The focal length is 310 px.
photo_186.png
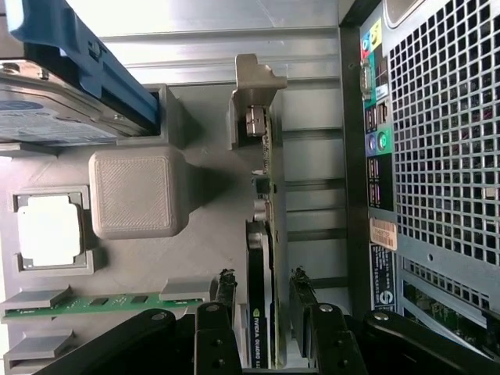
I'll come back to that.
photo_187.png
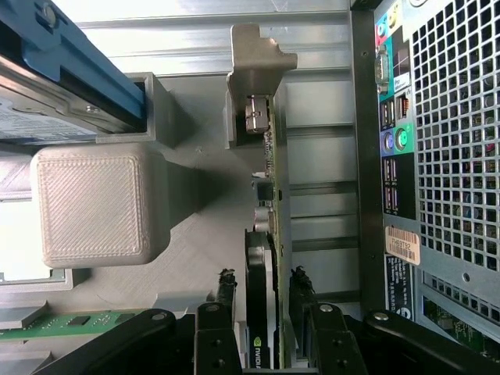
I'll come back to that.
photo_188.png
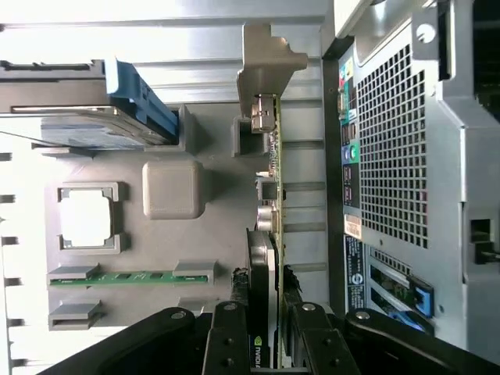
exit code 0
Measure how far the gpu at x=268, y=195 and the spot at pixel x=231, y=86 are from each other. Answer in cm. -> 18.0
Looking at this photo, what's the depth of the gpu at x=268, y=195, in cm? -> 14.8
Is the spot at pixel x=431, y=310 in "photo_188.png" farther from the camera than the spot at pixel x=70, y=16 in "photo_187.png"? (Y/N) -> N
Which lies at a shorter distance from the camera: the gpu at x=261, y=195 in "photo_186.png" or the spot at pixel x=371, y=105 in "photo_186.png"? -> gpu at x=261, y=195 in "photo_186.png"
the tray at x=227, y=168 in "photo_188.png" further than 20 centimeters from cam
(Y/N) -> Y
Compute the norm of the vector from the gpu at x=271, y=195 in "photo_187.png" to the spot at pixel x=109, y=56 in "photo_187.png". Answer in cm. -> 16.3
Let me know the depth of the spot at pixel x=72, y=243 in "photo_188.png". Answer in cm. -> 27.3
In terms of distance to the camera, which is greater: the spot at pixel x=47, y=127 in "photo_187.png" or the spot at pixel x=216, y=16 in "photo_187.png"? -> spot at pixel x=216, y=16 in "photo_187.png"
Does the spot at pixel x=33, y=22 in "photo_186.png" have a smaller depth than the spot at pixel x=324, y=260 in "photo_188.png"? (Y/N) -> Y
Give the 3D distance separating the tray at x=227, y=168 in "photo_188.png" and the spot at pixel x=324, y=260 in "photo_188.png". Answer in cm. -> 13.0
